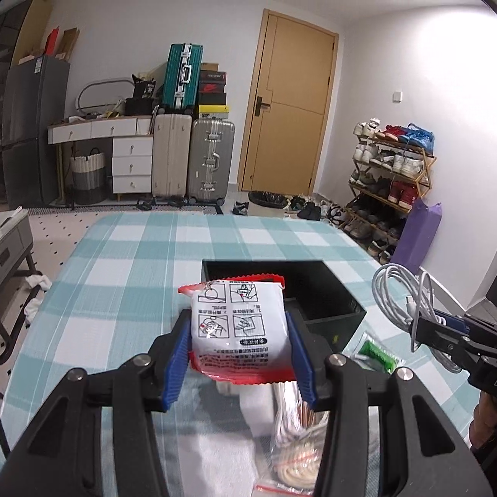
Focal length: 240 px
Before the grasp: does the white sachet fit within a 90 mm grip aperture? Reply YES or NO. -> YES
Tell me which of the white sachet and the desk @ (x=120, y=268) sits nearer to the lens. -> the white sachet
What distance separates the white sachet @ (x=239, y=325) from the desk? -> 332 mm
